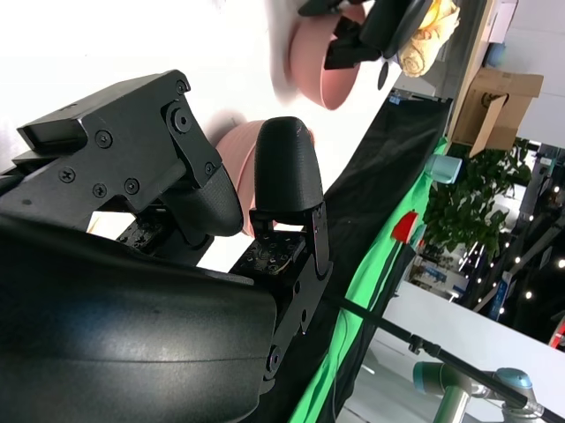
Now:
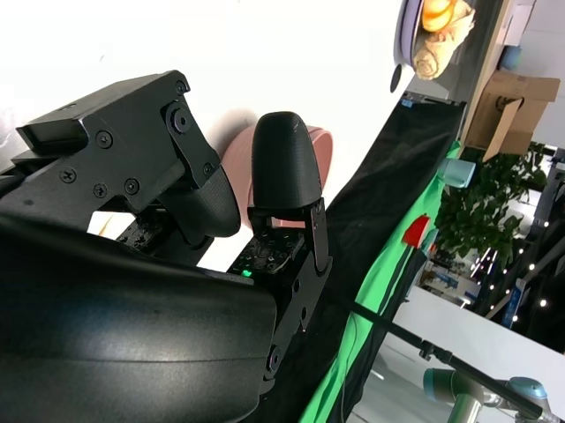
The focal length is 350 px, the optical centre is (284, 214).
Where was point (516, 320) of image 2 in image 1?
[503, 312]
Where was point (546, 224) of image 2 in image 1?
[531, 218]
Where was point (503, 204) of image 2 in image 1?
[489, 199]
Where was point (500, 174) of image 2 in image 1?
[487, 170]
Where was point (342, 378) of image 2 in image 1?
[333, 373]
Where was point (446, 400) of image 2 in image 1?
[435, 392]
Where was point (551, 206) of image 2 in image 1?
[535, 200]
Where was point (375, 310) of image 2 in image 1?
[365, 306]
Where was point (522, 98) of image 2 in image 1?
[506, 94]
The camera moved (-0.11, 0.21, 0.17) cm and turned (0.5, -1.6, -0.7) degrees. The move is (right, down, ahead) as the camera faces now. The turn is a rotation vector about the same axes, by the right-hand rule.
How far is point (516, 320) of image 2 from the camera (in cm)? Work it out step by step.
Same point in image 1: (503, 312)
Lens distortion: small
Without the rotation = (503, 312) rotated by (-0.5, 1.6, 0.7) degrees = (516, 320)
Disparity in x = 516 - 516 = 0 px, too small to triangulate
Depth by eye ≈ 436.4 cm
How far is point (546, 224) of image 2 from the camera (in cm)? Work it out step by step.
Same point in image 1: (531, 218)
Lens distortion: small
Without the rotation = (531, 218) rotated by (-0.5, 1.6, 0.7) degrees = (546, 224)
Disparity in x = 546 - 546 = 0 px, too small to triangulate
Depth by eye ≈ 430.4 cm
